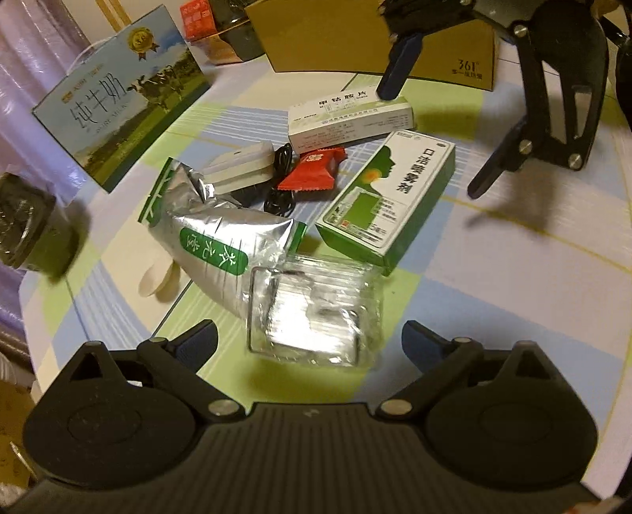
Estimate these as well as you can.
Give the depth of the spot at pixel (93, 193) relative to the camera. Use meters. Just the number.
0.42
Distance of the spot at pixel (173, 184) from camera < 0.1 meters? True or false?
false
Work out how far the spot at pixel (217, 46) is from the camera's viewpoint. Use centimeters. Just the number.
46
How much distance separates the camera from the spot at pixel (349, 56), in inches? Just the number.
13
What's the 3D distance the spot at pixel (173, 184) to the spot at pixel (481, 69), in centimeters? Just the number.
35
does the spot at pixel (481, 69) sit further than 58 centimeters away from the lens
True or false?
false
